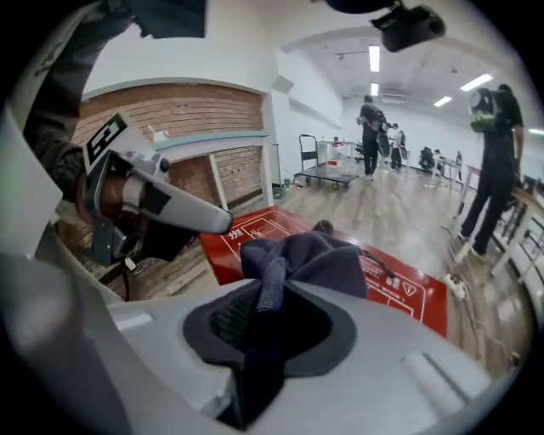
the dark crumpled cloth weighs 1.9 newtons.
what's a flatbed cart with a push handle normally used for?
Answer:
moving heavy items around
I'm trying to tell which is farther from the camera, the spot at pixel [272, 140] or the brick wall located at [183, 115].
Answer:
the spot at pixel [272, 140]
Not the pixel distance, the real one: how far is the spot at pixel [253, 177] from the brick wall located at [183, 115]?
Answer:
116 cm
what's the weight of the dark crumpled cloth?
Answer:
it weighs 1.9 newtons.
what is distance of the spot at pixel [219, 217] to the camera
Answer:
11 cm
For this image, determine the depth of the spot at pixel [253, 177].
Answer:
180 cm
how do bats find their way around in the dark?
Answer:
most of them use echolocation, making sounds and listening for the echoes.
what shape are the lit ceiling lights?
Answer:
long thin rectangles
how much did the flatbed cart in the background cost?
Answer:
can't tell from the photo
